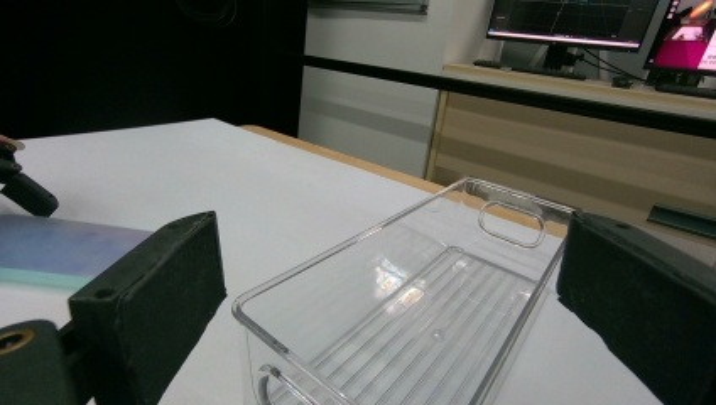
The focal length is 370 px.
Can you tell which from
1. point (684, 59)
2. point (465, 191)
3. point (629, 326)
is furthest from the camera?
point (684, 59)

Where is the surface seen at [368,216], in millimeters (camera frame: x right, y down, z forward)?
(13, 17, 405)

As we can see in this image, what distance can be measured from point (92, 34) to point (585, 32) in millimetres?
1802

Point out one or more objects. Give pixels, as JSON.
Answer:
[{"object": "clear tray", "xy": [406, 296]}]

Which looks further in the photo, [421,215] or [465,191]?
[465,191]

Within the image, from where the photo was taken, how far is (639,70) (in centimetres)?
153.8

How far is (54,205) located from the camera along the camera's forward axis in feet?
1.049

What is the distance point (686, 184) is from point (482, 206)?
3.950 feet

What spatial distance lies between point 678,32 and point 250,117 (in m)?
1.717

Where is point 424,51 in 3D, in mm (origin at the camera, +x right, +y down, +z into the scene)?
(268, -597, 1451)

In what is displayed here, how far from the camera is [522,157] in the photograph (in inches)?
54.50

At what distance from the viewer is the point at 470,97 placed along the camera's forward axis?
1432 mm

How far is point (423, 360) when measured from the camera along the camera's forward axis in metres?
0.224

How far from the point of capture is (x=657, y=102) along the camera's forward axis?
3.579 ft

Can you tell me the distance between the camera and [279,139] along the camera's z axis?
2.369 feet

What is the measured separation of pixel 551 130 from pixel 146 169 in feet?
4.238

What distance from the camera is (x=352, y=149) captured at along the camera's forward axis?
5.912 feet
